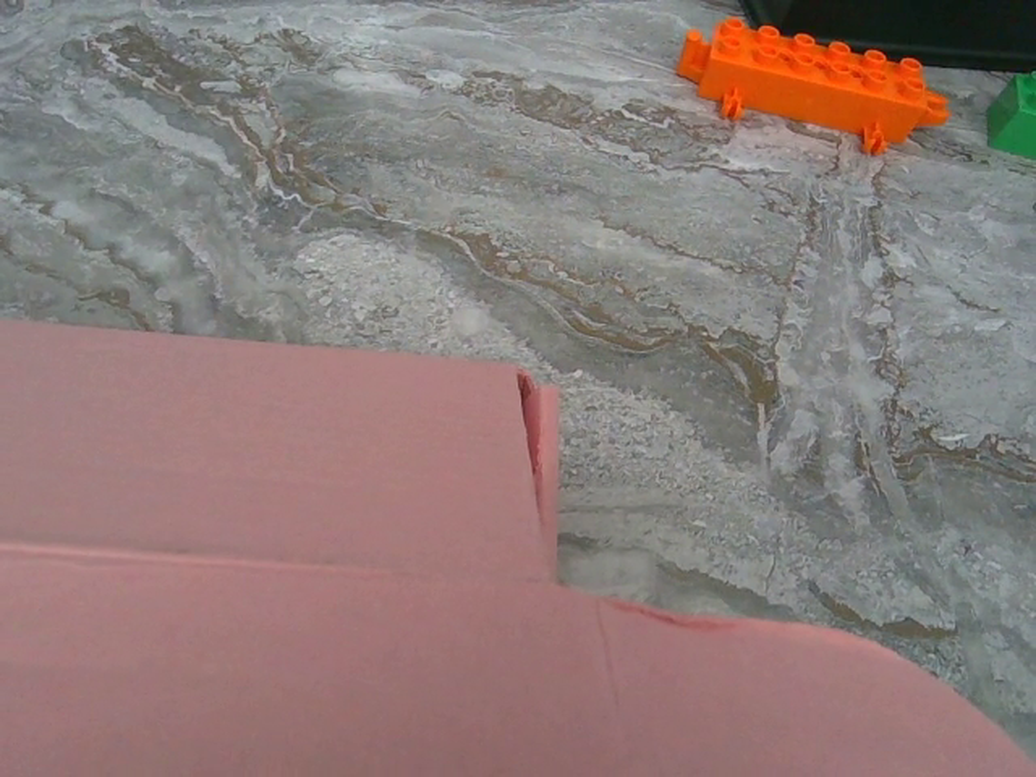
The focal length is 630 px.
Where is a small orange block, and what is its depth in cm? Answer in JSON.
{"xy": [800, 80], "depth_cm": 27.2}
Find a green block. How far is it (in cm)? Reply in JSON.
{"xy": [1012, 112], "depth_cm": 28.1}
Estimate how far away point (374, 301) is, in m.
0.209
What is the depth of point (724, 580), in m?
0.169
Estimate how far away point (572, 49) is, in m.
0.301
